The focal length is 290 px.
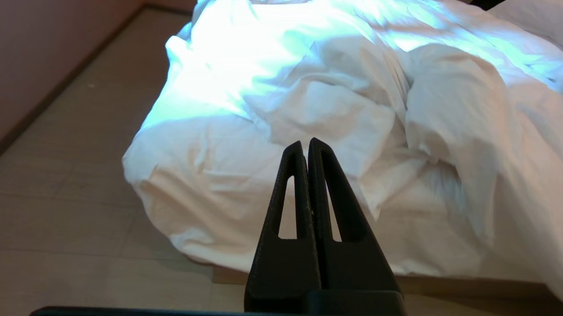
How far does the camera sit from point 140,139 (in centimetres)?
57.1

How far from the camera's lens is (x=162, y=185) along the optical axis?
21.34 inches

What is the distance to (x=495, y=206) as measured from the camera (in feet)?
1.791

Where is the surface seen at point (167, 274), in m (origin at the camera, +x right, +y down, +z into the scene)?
(-0.363, 0.373, 0.919)

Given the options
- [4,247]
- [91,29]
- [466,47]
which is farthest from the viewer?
[91,29]

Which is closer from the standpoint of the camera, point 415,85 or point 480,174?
point 480,174

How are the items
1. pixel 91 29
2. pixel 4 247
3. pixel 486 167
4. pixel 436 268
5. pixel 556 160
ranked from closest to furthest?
1. pixel 486 167
2. pixel 556 160
3. pixel 436 268
4. pixel 4 247
5. pixel 91 29

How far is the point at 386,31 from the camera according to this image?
4.072ft

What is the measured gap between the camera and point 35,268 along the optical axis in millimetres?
866

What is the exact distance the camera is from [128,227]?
1006mm

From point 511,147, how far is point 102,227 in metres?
1.155

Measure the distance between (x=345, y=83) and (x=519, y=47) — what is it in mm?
1154

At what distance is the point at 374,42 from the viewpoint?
59.6 centimetres

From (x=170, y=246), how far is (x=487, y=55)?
1.384 meters

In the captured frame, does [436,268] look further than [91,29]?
No

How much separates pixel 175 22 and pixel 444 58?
6.944 ft

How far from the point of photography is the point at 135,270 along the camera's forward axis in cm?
91.1

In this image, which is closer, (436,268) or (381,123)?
(381,123)

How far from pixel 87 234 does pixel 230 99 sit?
732 mm

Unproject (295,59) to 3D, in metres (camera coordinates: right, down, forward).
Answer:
(0.029, -0.206, 0.609)

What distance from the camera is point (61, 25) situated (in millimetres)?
1445

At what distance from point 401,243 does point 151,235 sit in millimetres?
803

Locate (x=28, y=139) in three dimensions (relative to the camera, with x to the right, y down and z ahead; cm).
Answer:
(-105.0, -7.6, 119.1)
